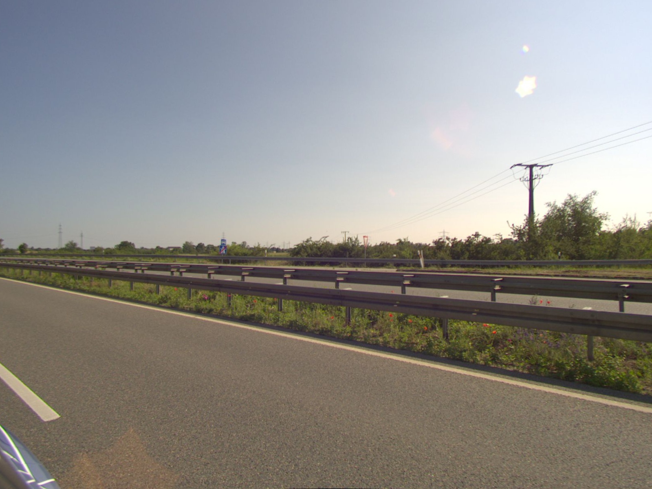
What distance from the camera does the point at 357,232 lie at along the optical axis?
1502 inches

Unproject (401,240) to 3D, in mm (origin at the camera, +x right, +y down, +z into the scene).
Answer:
(6912, -336, 37110)

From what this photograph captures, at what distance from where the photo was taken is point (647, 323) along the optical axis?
4.38 meters

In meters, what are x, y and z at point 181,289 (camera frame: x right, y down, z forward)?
(-4.66, 1.42, 13.24)

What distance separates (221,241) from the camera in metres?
45.2

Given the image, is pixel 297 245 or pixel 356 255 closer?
pixel 356 255

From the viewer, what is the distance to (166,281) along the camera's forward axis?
11927mm

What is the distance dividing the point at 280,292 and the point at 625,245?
37.0 metres

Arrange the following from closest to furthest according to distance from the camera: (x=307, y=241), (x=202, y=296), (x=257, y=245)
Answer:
(x=202, y=296)
(x=307, y=241)
(x=257, y=245)

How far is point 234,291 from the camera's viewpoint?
1082cm

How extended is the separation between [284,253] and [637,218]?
106ft

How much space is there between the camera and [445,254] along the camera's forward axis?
102ft

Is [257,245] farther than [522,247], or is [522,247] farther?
[257,245]

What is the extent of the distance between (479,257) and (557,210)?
17309 millimetres

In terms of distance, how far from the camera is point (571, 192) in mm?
44999

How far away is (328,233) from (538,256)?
61.1ft

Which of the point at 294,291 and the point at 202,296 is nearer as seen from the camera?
the point at 294,291

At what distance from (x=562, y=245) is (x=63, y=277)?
116 ft

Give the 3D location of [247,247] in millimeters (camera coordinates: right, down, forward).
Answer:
(-9459, 326, 49640)

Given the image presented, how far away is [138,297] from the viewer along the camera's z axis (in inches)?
481

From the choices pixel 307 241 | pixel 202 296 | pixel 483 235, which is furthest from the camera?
pixel 307 241

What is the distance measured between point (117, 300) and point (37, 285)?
792 cm

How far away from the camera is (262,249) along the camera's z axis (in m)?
43.4
